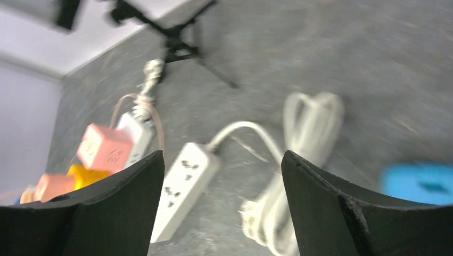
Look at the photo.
How far must the end effector move forward until its tips are level with the white power strip at pixel (195, 165)? Round it.
Counting only the direction the gripper points, the white power strip at pixel (195, 165) is ahead of the jaw tips by 0.08 metres.
Compared with the jaws, is the plug at pixel (106, 146) on the left or the right?
To grasp the plug at pixel (106, 146), the jaws have to slide left.
how much left or right till im lined up with the white power strip at pixel (195, 165)
Round it.
Measured sideways from the fingers, the position of the white power strip at pixel (195, 165) is 0.04 metres left.
